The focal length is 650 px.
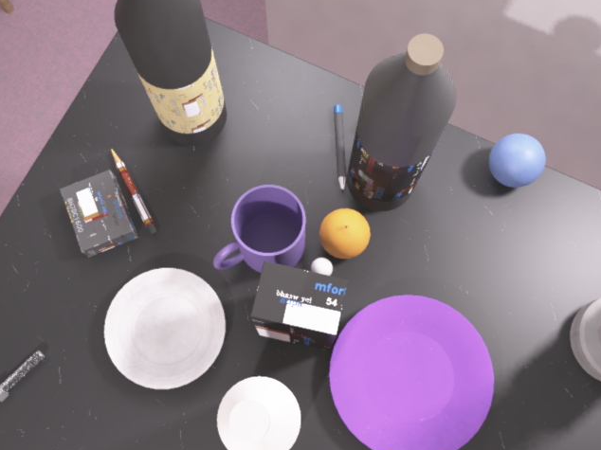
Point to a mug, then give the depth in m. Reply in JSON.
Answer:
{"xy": [265, 229], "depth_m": 0.828}

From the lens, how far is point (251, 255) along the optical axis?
73.8cm

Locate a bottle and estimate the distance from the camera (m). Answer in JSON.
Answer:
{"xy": [400, 124], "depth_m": 0.608}

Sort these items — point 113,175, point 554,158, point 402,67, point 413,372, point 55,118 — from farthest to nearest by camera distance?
point 55,118, point 554,158, point 113,175, point 413,372, point 402,67

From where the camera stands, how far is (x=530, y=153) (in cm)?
79.1

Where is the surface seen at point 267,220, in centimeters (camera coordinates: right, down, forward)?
(-4.2, -0.6, 83.1)

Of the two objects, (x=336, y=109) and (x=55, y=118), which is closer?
(x=336, y=109)

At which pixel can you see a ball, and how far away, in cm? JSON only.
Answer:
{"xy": [517, 160], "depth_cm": 79.1}

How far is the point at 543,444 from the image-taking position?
2.492 ft

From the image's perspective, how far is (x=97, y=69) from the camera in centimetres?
89.6

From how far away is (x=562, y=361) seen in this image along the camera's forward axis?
30.97 inches

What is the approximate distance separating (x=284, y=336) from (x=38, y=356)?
29.9cm

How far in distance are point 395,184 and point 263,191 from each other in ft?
0.498

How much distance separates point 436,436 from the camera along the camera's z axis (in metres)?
0.749

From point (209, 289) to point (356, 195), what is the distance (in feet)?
0.714

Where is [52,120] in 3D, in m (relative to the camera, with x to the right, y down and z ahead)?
(-0.667, -0.281, 1.750)

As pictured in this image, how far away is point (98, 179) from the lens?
0.819 m

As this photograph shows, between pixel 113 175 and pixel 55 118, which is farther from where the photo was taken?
pixel 55 118

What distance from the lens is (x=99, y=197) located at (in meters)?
0.812

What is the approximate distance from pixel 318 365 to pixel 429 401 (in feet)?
0.450

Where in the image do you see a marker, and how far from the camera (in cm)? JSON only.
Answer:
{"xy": [339, 145], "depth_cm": 85.2}
